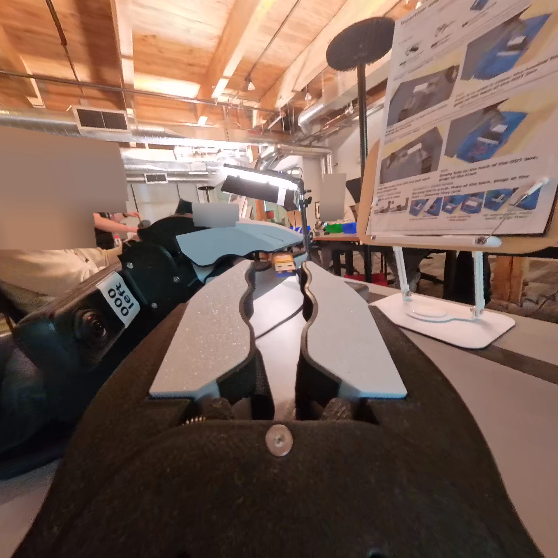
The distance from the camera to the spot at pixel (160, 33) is 2.979 m.
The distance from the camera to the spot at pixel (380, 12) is 2.586 m.
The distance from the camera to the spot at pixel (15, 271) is 0.784 m.
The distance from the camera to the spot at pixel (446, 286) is 1.888 m.
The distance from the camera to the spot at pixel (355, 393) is 0.063 m.
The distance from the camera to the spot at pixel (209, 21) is 2.896 m.
